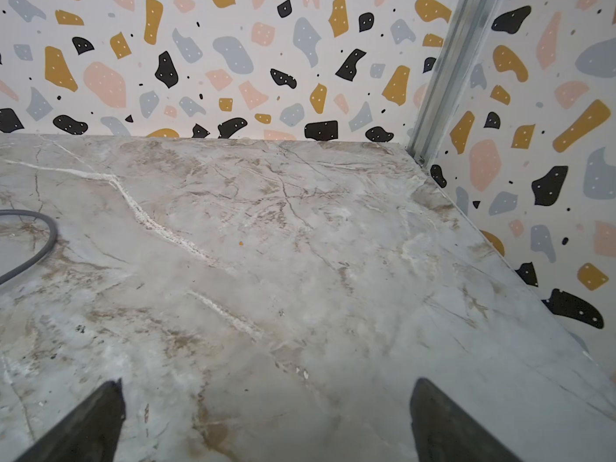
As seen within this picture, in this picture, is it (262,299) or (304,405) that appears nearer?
(304,405)

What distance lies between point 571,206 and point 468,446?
35.1cm

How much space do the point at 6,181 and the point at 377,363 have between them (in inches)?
16.44

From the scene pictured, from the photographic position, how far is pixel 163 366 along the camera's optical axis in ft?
0.593

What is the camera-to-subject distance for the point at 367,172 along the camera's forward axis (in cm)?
41.0

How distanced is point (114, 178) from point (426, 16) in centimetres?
44.1

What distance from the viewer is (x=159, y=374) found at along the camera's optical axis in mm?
177

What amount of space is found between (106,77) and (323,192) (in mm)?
349

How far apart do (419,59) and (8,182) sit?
0.539 metres

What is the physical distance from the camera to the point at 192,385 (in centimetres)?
17.6

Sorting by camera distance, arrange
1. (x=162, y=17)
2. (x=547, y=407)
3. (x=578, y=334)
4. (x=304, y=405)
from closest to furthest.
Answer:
(x=304, y=405)
(x=547, y=407)
(x=578, y=334)
(x=162, y=17)

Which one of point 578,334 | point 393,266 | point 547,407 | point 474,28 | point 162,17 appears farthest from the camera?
point 474,28

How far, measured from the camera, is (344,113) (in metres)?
0.469

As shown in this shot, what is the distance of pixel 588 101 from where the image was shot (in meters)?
0.327

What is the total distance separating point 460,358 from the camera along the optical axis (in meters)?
0.226

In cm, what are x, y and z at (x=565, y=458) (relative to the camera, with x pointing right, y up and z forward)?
(14.3, -12.0, 19.1)

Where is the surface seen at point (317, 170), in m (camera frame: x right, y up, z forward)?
(0.010, 0.075, 0.398)

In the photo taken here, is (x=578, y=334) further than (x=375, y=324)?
Yes

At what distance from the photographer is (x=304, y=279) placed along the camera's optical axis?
0.255 meters

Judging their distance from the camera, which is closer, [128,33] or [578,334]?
[578,334]

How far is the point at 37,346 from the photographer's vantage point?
0.173 m

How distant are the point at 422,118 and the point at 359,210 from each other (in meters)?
0.233

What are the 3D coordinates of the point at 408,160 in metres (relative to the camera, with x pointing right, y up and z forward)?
(0.142, 0.097, 0.456)
